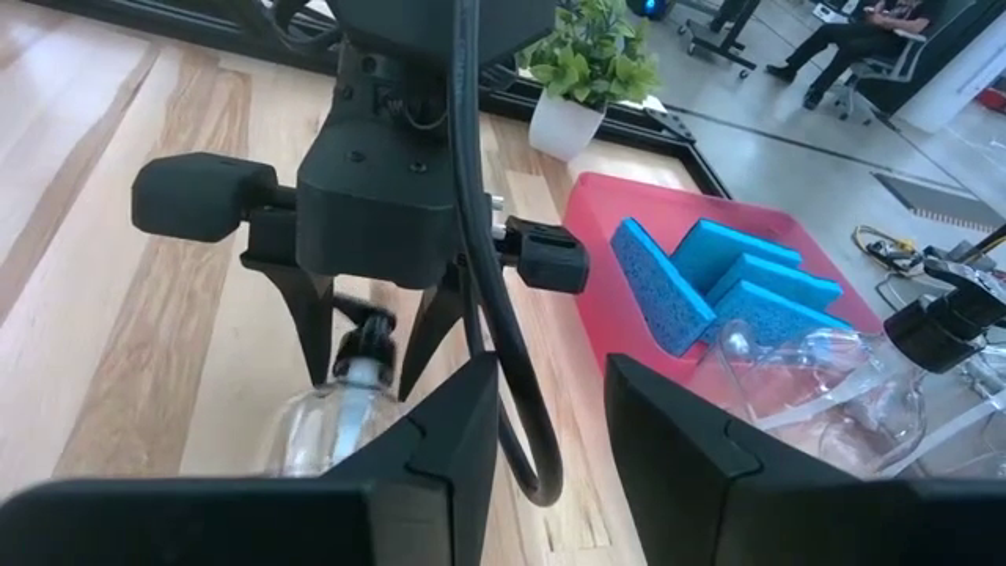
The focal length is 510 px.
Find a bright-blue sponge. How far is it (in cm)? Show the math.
Location: (679, 315)
Opposite edges: (611, 239), (695, 338)
Span in pixels = √((695 - 611)² + (338 - 239)²) = 130 px
Physical span ≈ 10.2 cm
Distance = focal length × physical span / span in pixels = 510 × 10.2 / 130 = 40.0 cm
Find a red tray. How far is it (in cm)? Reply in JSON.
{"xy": [609, 198], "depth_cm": 43.1}
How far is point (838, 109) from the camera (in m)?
4.567
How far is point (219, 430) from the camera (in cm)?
25.8
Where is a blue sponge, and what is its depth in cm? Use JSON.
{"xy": [808, 290], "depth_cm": 43.1}
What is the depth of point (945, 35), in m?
3.933
